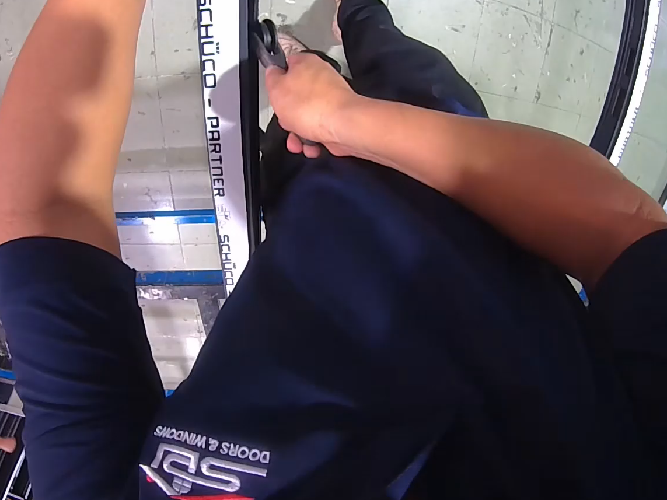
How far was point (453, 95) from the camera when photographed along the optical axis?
469mm

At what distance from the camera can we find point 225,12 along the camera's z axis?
304mm

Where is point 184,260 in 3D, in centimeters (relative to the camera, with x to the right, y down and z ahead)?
(-74.6, 6.1, 169.8)

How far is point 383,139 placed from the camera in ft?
0.85

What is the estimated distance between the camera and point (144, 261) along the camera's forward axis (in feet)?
5.36

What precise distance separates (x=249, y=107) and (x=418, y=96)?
0.798 feet

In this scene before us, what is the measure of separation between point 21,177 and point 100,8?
0.362 feet

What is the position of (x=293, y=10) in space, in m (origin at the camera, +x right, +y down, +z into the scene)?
(-0.106, -0.797, 0.999)

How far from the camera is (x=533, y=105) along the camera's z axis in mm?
1447

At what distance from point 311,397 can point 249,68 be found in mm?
347

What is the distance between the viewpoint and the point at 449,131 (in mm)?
238

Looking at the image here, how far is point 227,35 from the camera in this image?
0.32 m

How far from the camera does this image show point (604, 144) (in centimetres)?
56.8

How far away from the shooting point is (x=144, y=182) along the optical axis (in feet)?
4.42

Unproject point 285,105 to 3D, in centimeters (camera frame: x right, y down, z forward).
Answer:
(-3.8, -12.4, 28.8)

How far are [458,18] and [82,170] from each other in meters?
1.43

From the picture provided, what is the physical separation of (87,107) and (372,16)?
922 millimetres

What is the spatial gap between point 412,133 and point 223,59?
233 mm
